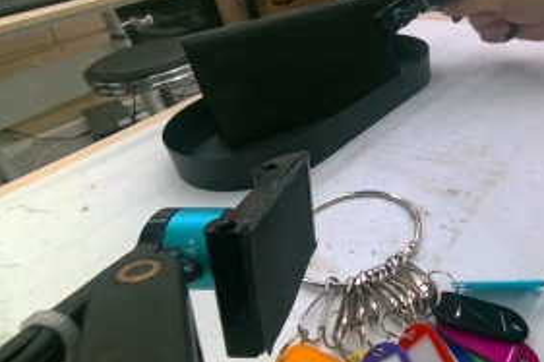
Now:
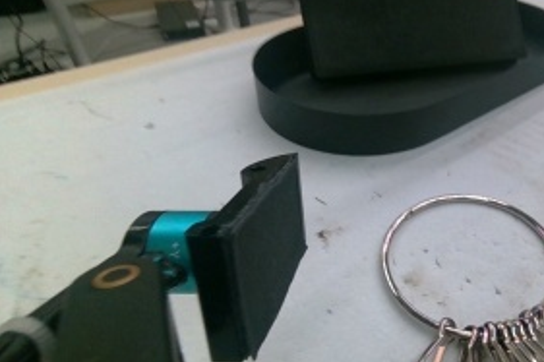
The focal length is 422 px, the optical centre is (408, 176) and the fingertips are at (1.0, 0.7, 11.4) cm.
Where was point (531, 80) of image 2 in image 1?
[403, 94]
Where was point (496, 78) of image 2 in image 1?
[373, 98]
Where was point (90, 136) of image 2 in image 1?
[32, 230]
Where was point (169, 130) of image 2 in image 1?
[102, 208]
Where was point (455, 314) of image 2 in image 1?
[341, 275]
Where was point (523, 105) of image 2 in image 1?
[397, 115]
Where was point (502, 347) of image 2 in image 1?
[369, 285]
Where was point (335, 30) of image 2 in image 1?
[230, 94]
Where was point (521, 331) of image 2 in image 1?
[384, 270]
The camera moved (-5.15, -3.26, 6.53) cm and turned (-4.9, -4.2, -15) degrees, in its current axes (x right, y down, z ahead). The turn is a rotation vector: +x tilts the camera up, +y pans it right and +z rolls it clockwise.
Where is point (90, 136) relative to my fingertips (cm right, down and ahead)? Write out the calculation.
Same point in image 1: (32, 230)
Lens distortion: small
Corrected for the turn = (32, 230) rotated by (4.9, 4.2, 15) degrees = (87, 103)
Disparity in y = 103 − 136 = -33 px
Pixels from centre = 103 − 176 = -73 px
Depth = (focal length × move down − pixels from centre × move ahead) ÷ disparity = (422 × (-3.26) − (-73) × 6.53) ÷ (-33) = (-1375.72 − (-476.69)) ÷ (-33) = -899.03 ÷ (-33) = 27.2 cm
Right of the camera ≈ -20.8 cm
Down from the camera ≈ -2.6 cm
From the fingertips = (right, down, depth) − fingertips = (-20.8, -2.6, 27.2) − (1.0, 0.7, 11.4) = (-21.8, -3.3, 15.8) cm
If I closed now, would that point be between the fingertips? no
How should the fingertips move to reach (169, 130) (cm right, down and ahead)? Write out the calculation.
Same point in image 1: (102, 208)
Lens distortion: small
Corrected for the turn = (102, 208) rotated by (4.9, 4.2, 15) degrees = (152, 99)
Disparity in y = 99 − 130 = -31 px
Pixels from centre = 99 − 176 = -77 px
Depth = (focal length × move down − pixels from centre × move ahead) ÷ disparity = (422 × (-3.26) − (-77) × 6.53) ÷ (-31) = (-1375.72 − (-502.81)) ÷ (-31) = -872.91 ÷ (-31) = 28.2 cm
Right of the camera ≈ -16.1 cm
Down from the camera ≈ -3.1 cm
From the fingertips = (right, down, depth) − fingertips = (-16.1, -3.1, 28.2) − (1.0, 0.7, 11.4) = (-17.1, -3.8, 16.8) cm
If I closed now, would that point be between the fingertips? no
